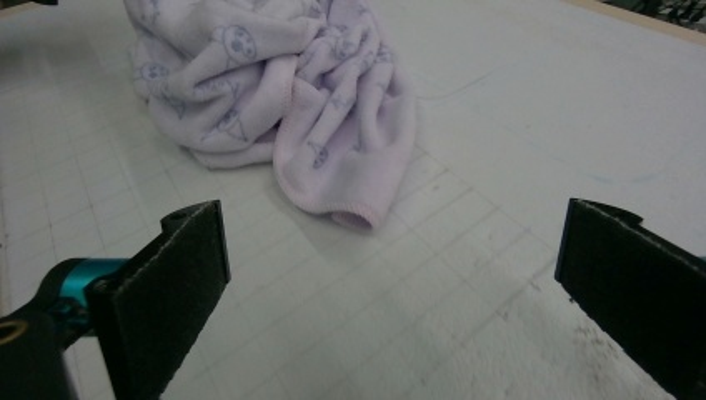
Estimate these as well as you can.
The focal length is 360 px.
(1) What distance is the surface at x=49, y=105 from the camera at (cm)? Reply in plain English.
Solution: The distance between the lens and the surface at x=49, y=105 is 29.6cm.
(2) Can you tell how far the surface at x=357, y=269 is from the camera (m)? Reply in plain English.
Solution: Looking through the camera, the surface at x=357, y=269 is about 0.181m away.
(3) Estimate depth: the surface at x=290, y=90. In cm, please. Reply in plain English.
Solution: From the viewpoint of this photo, the surface at x=290, y=90 is 22.3cm away.
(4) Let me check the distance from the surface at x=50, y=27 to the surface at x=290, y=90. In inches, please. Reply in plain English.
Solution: The distance from the surface at x=50, y=27 to the surface at x=290, y=90 is 14.5in.
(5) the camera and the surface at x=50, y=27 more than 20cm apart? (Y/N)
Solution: Y
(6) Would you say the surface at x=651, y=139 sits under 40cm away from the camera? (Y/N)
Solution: Y
